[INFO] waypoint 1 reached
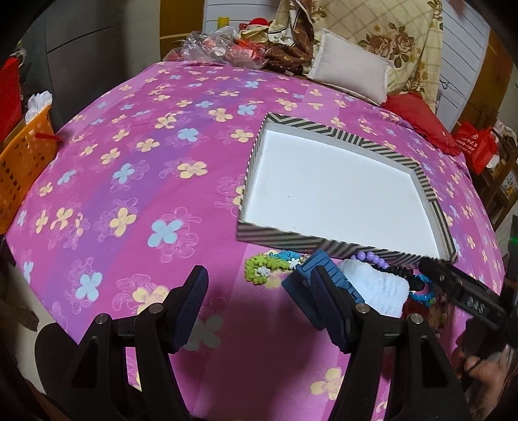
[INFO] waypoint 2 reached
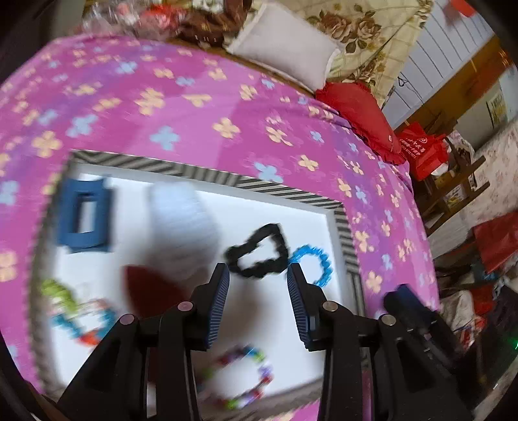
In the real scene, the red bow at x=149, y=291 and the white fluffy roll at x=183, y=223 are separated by 6.8 centimeters, point to point.
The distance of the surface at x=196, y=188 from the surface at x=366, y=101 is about 73.1 centimeters.
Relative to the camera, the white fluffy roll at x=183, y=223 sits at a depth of 14.0 centimeters.
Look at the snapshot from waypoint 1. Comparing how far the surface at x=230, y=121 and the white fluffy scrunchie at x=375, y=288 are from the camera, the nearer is the white fluffy scrunchie at x=375, y=288.
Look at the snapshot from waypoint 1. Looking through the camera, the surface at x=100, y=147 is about 26.9 centimeters away.
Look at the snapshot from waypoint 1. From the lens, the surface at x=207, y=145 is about 28.9 centimeters away.
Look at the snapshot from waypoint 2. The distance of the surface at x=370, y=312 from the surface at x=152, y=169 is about 33.8 centimeters.
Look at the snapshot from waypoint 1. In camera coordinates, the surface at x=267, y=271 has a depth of 18.5 centimeters.
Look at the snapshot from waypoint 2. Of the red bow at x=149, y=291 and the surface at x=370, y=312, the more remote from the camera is the surface at x=370, y=312.
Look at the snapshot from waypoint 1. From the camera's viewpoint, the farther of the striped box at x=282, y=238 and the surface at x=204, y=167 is the surface at x=204, y=167.
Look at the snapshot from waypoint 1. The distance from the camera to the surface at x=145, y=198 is 21.9 centimeters.
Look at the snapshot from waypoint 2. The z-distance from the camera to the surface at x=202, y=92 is 28.8 centimeters.
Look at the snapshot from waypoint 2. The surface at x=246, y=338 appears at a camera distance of 15.9 centimeters.
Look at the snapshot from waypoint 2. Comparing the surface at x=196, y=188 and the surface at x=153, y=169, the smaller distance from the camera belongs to the surface at x=153, y=169.
